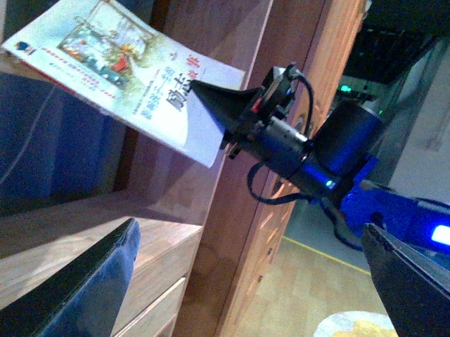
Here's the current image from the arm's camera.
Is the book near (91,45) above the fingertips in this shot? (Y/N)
Y

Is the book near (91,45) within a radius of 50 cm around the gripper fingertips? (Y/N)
Y

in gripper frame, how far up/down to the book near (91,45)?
3.6 cm up

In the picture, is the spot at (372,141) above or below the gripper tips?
above

